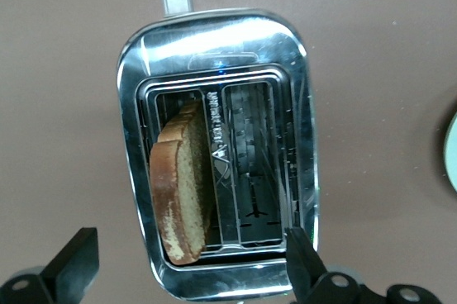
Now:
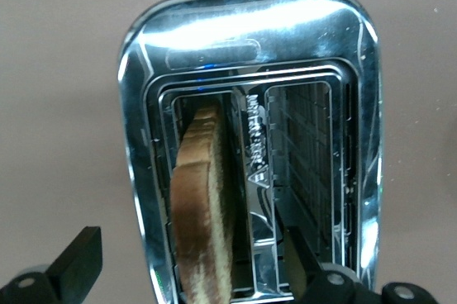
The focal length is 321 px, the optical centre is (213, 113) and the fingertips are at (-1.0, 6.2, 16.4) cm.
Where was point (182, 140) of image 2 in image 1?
[164, 126]
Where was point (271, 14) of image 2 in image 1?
[223, 33]
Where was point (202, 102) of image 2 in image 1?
[185, 100]
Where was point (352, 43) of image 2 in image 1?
[284, 53]
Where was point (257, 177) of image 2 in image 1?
[219, 153]
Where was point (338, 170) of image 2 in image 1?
[281, 149]
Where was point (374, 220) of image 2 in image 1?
[311, 189]
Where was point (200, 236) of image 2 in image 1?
[169, 188]
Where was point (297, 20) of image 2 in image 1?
[242, 37]
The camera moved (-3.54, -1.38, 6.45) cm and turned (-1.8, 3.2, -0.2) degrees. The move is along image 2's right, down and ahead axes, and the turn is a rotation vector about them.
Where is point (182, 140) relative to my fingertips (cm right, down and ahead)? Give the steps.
Same point in image 1: (164, 126)
Lens distortion: small
Without the rotation = (164, 126) rotated by (1.8, -3.2, 0.2) degrees = (145, 116)
Shift in x = 145 - 182 = -37 px
Pixels from centre = 145 - 213 = -68 px
Depth = (focal length * move right - pixels from centre * move ahead) / shift = (321 * (-3.54) - (-68) * 6.45) / (-37) = (-1136.34 - (-438.6)) / (-37) = -697.74 / (-37) = 18.9 cm
Right of the camera = (x - centre x) * depth / focal length = (182 - 213) * 18.9 / 321 = -1.8 cm
Down from the camera = (y - centre y) * depth / focal length = (140 - 113) * 18.9 / 321 = 1.6 cm
From the fingertips = (right, down, depth) - fingertips = (-1.8, 1.6, 18.9) - (-1.0, 6.2, 16.4) = (-0.8, -4.6, 2.5) cm
Between the fingers? no
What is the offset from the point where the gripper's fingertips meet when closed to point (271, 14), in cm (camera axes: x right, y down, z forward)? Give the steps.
Same point in image 1: (223, 33)
Lens distortion: small
Without the rotation = (223, 33) rotated by (1.8, -3.2, 0.2) degrees = (205, 22)
Shift in x = 205 - 271 = -66 px
Pixels from centre = 205 - 213 = -8 px
Depth = (focal length * move right - pixels from centre * move ahead) / shift = (321 * (-3.54) - (-8) * 6.45) / (-66) = (-1136.34 - (-51.6)) / (-66) = -1084.74 / (-66) = 16.4 cm
Right of the camera = (x - centre x) * depth / focal length = (271 - 213) * 16.4 / 321 = 3.0 cm
Down from the camera = (y - centre y) * depth / focal length = (14 - 113) * 16.4 / 321 = -5.1 cm
From the fingertips = (right, down, depth) - fingertips = (3.0, -5.1, 16.4) - (-1.0, 6.2, 16.4) = (4.0, -11.3, 0.0) cm
Between the fingers? no
